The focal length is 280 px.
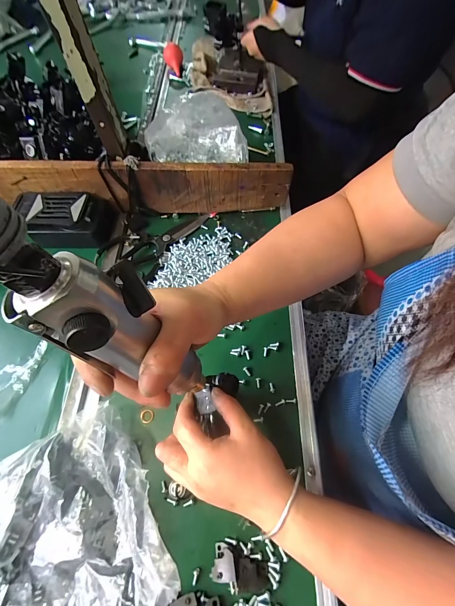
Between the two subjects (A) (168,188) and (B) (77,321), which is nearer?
(B) (77,321)

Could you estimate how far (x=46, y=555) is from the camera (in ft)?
0.847

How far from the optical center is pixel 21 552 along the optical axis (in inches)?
10.32

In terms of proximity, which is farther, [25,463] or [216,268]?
[216,268]

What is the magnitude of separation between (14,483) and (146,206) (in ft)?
1.334

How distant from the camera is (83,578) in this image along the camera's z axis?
0.250 m

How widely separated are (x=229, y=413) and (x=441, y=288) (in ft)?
0.642

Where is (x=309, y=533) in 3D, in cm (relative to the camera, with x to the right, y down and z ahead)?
(6.2, 17.4, 21.2)

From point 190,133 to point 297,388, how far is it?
409mm

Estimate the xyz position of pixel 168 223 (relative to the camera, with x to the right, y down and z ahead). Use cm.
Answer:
(-10.6, -14.3, 50.2)

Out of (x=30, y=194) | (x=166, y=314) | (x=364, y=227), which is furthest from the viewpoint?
(x=30, y=194)

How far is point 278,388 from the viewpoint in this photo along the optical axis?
34.8 centimetres

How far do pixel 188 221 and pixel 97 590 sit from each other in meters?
0.461

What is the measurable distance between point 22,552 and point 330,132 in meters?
0.927

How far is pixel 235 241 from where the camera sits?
1.521 ft

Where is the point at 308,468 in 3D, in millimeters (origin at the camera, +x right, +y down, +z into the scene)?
(87, 178, 302)

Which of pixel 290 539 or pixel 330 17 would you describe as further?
pixel 330 17

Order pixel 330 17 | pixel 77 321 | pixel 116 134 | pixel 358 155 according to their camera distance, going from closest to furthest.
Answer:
pixel 77 321, pixel 116 134, pixel 330 17, pixel 358 155

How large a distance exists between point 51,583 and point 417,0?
88.3 cm

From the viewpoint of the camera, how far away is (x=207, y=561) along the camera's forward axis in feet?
0.898

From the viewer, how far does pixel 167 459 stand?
24.6 centimetres

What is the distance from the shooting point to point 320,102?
25.78 inches

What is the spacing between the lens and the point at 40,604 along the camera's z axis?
25.2 centimetres
